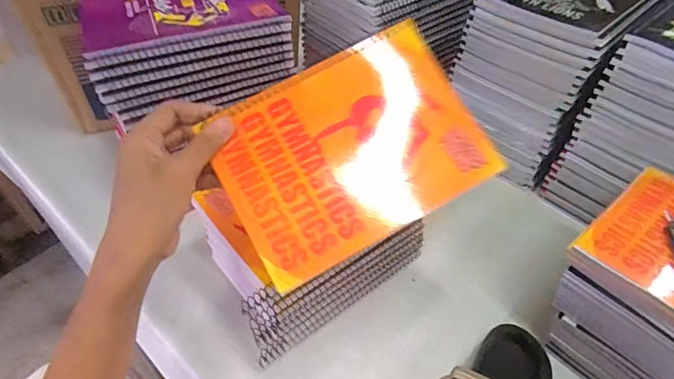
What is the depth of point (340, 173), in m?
0.354
